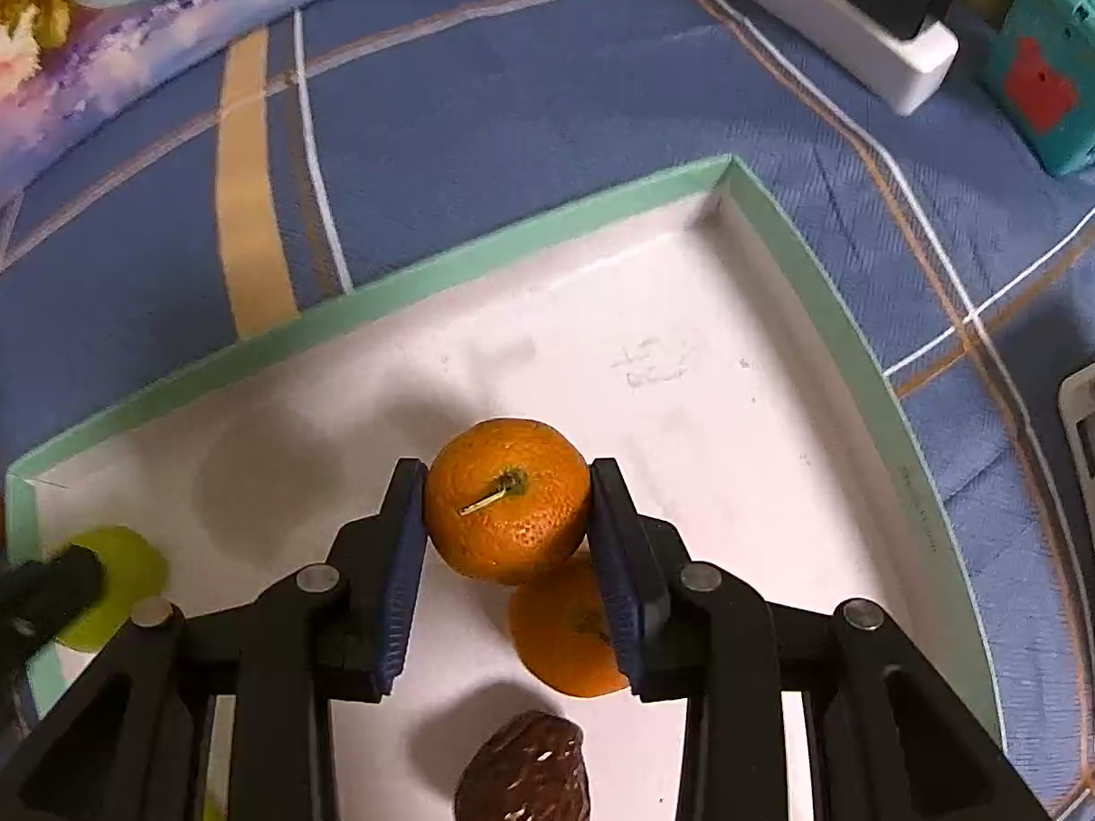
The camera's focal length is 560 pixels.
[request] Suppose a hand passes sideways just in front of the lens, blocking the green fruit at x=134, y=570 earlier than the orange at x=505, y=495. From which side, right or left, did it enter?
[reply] left
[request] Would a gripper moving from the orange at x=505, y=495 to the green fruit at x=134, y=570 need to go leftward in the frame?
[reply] yes
